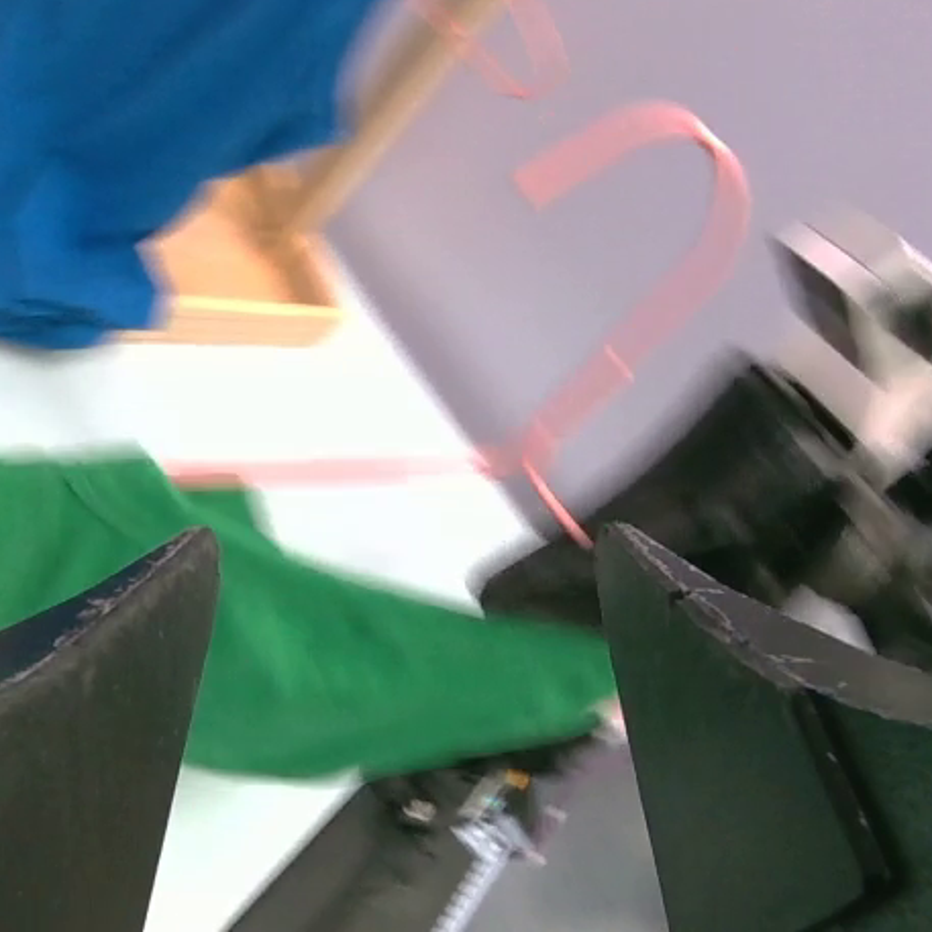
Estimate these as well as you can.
Under 30 centimetres from my fingertips to the green cloth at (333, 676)?
Yes.
